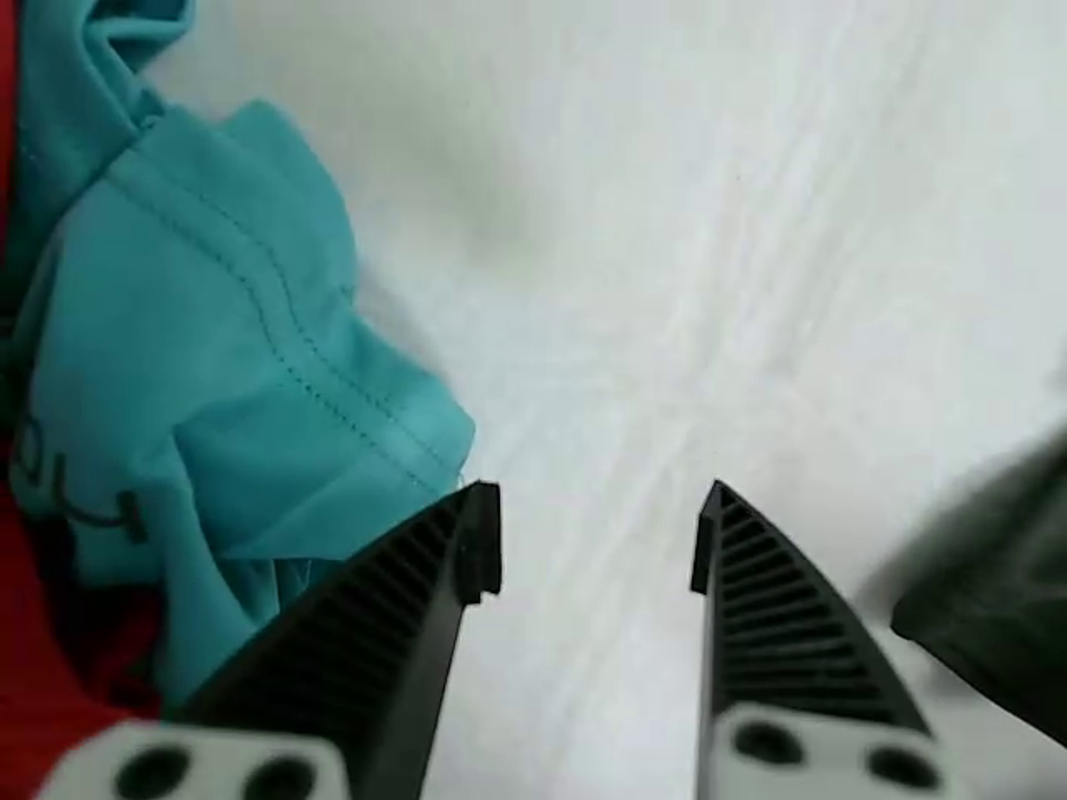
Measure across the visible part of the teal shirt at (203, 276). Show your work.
Real size ≈ 6.3 cm
Endpoints: (27, 408), (331, 182)
Size in pixels = sqrt((331 - 27)^2 + (408 - 182)^2) = 379 px
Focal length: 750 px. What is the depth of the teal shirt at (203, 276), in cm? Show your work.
Distance from the camera = focal length * real size / size in pixels = 750 * 6.3 / 379 = 12.5 cm
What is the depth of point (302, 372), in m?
0.143
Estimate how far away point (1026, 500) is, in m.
0.186
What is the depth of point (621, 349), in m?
0.172
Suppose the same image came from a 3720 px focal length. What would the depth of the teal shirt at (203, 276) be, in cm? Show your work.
Distance from the camera = focal length * real size / size in pixels = 3720 * 6.3 / 379 = 61.8 cm
